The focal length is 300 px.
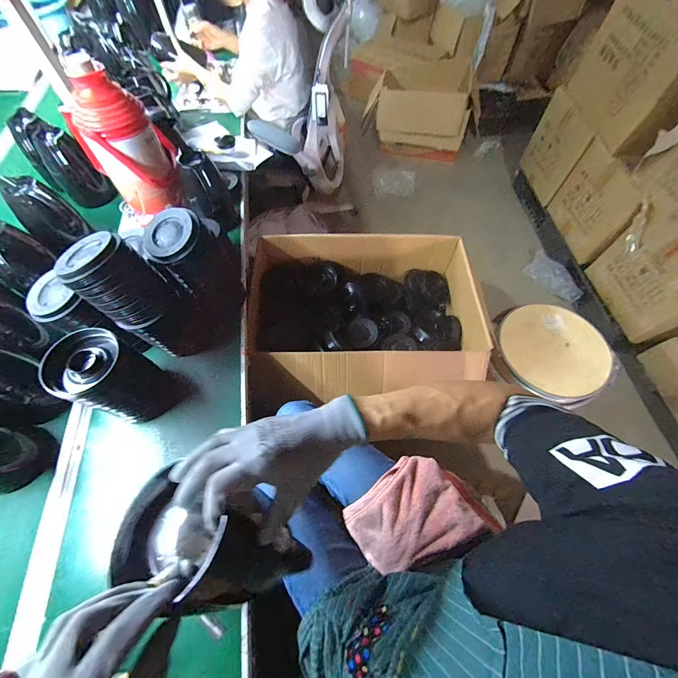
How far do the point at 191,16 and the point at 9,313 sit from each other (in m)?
1.560

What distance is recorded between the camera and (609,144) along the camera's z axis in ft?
4.375

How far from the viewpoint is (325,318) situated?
1.074 m

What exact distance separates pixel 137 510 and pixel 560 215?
216.5 cm

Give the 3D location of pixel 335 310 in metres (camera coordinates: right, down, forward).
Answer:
(-0.013, -0.100, 1.074)

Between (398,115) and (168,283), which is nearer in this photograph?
(168,283)

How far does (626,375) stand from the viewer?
143.0cm

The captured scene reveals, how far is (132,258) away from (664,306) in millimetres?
1856

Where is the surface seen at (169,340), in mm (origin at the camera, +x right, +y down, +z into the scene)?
(-388, 4, 695)

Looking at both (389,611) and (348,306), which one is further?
(348,306)

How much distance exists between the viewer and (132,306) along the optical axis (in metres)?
0.616

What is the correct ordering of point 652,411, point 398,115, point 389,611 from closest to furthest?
point 389,611
point 652,411
point 398,115

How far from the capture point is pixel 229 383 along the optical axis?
2.593 ft

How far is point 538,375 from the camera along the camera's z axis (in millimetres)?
1023

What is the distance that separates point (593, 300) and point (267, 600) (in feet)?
6.137

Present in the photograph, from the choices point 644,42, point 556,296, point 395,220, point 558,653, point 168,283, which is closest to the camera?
point 558,653

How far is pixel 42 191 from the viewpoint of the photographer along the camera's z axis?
0.765 meters

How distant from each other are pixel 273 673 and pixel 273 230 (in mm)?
1454

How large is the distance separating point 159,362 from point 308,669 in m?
0.603

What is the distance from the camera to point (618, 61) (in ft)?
4.240

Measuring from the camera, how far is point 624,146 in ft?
4.155

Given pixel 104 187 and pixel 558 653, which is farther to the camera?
pixel 104 187

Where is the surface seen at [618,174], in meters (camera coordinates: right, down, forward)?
(1.209, -0.713, 1.316)
